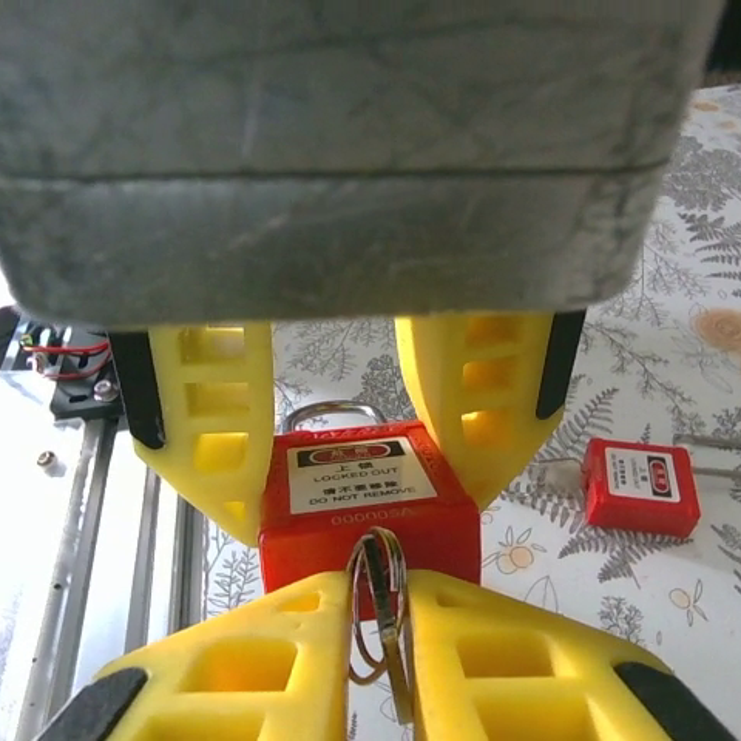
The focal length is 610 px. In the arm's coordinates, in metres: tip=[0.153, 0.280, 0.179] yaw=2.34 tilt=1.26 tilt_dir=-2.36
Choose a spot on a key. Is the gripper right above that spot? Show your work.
Key: pixel (395, 667)
Spot straight below the gripper: (378, 607)
Offset right in the image: about 0.002 m
Offset up in the image: about -0.009 m
Image right, in the arm's axes = (cos(yaw), sin(yaw)) = (cos(2.34), sin(2.34)) = (-0.696, 0.718)
Image up, in the arm's axes = (-sin(yaw), cos(yaw)) = (-0.718, -0.696)
Move = offset right * image right + offset up * image up = 0.002 * (-0.696, 0.718) + (-0.009) * (-0.718, -0.696) = (0.005, 0.008) m
Goal = tip + move = (0.153, 0.280) + (0.005, 0.008) = (0.158, 0.288) m
Distance to move = sqrt(0.005^2 + 0.008^2) = 0.009 m
Lined up (within 0.02 m)? 0.009 < 0.02, so yes
